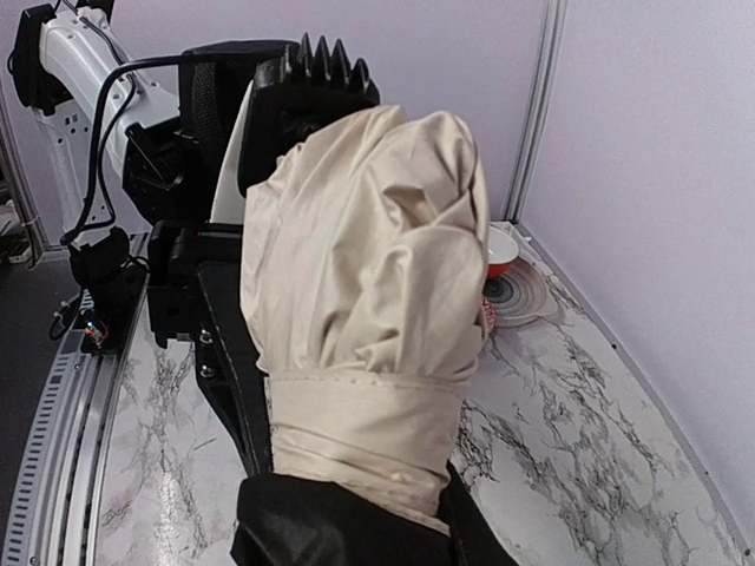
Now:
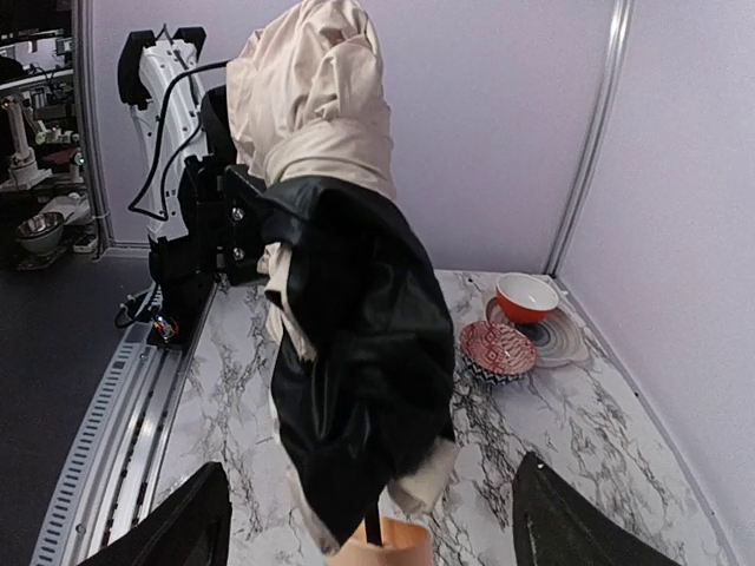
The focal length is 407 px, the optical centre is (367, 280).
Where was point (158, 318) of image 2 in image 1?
[88, 324]
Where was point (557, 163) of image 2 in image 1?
[506, 99]
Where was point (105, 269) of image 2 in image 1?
[41, 276]
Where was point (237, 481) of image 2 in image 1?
[178, 494]
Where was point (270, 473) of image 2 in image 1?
[210, 481]
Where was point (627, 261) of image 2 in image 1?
[592, 200]
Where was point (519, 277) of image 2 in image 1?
hidden
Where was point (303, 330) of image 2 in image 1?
moved
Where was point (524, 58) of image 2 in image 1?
out of view
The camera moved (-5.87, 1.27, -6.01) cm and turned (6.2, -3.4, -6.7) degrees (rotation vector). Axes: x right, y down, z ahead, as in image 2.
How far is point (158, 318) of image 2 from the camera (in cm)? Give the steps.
Same point in image 1: (88, 324)
Lens distortion: too large to triangulate
Estimated depth ≈ 56.4 cm
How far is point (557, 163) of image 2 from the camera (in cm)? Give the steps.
Same point in image 1: (506, 99)
Lens distortion: too large to triangulate
Estimated depth ≈ 80.7 cm
